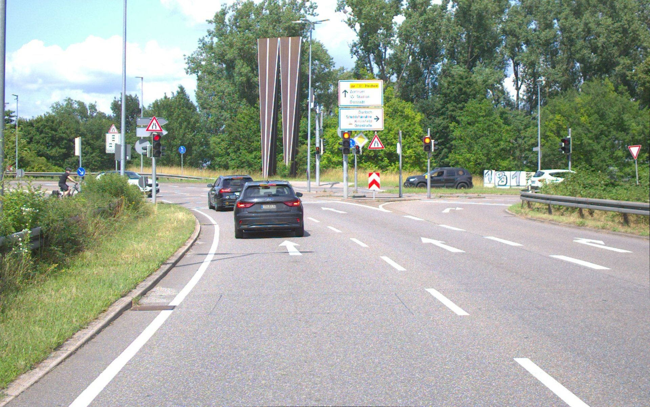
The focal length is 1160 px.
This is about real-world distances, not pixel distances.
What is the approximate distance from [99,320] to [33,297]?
1.25 m

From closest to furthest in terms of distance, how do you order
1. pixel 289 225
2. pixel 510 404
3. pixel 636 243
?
pixel 510 404 < pixel 636 243 < pixel 289 225

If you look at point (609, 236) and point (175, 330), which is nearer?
point (175, 330)

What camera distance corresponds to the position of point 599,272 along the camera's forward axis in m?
18.1

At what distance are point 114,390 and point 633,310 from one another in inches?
277

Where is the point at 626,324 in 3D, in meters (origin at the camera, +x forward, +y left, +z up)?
(11.94, -3.12, -1.28)

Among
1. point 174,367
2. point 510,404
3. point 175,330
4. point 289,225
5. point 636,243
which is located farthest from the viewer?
point 289,225

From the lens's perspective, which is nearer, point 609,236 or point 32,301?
point 32,301

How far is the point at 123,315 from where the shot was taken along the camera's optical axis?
12386 mm

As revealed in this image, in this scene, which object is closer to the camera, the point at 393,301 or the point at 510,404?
the point at 510,404

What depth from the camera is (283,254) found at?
2247 centimetres

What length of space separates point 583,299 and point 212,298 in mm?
4630

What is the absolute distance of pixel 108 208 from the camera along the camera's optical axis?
2514 cm

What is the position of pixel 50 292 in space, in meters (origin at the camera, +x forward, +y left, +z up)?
(13.15, 3.09, -1.05)

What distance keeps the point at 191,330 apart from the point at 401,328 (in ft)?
6.98

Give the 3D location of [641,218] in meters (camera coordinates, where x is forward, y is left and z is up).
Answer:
(32.09, -8.81, -0.52)

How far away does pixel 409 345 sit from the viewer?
1063 cm

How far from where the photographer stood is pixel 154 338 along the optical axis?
11.1 m

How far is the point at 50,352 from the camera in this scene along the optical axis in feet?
31.3

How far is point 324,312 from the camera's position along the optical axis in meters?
13.0

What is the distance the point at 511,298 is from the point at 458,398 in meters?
6.78

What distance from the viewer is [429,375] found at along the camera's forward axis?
9050 millimetres

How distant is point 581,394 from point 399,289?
7497 millimetres
